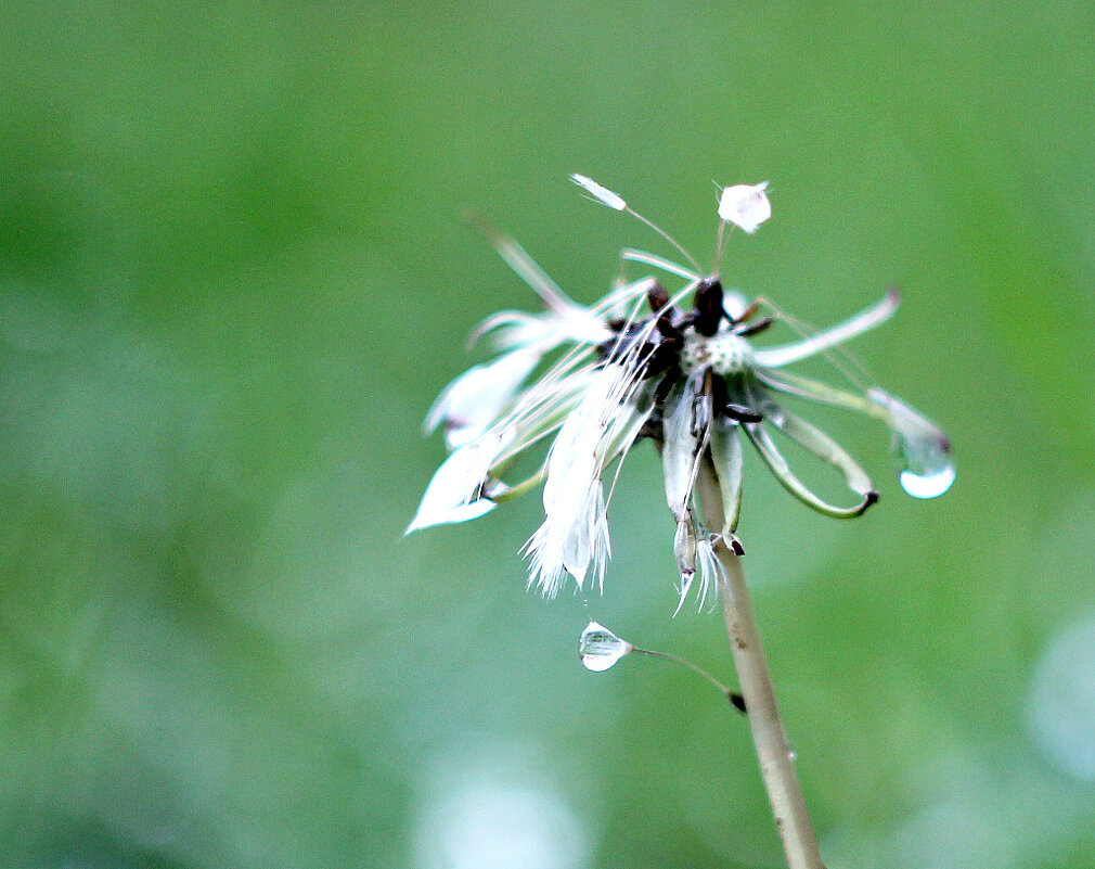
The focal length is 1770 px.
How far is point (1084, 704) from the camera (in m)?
0.201
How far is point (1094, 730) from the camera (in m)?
0.196
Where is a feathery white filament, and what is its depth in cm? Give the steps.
Pixel: (580, 481)
Opposite edges: (550, 595), (614, 362)
Apparent span = sqrt((614 - 550)^2 + (595 - 362)^2) = 242 px
True span: about 1.8 cm
Distance from the camera = focal length * true span / apparent span = 1770 * 1.8 / 242 = 13.2 cm
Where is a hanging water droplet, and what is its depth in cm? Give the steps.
Pixel: (917, 448)
Opposite edges: (879, 390), (942, 494)
Apparent span = sqrt((942 - 879)^2 + (494 - 390)^2) = 122 px
True span: about 1.0 cm
Distance from the camera = focal length * true span / apparent span = 1770 * 1.0 / 122 = 14.5 cm
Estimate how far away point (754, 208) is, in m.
0.131
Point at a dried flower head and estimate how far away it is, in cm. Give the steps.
Pixel: (653, 398)
Opposite edges: (429, 429), (934, 424)
Apparent span = sqrt((934 - 429)^2 + (429 - 424)^2) = 505 px
True span: about 3.9 cm
Distance from the camera = focal length * true span / apparent span = 1770 * 3.9 / 505 = 13.7 cm
